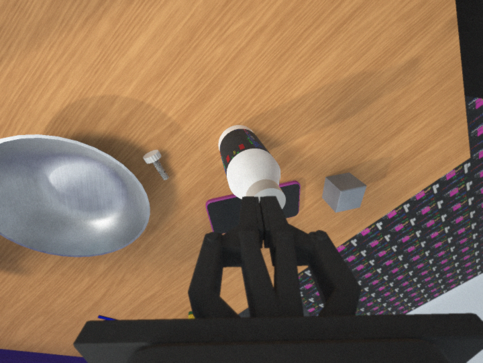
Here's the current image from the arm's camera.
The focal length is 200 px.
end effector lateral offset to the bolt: Left: 11 cm.
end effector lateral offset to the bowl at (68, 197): Left: 23 cm.
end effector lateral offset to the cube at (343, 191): Right: 14 cm.
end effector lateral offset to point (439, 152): Right: 34 cm.
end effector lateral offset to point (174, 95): Left: 8 cm.
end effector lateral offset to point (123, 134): Left: 14 cm.
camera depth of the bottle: 17 cm.
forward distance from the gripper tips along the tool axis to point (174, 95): 14 cm.
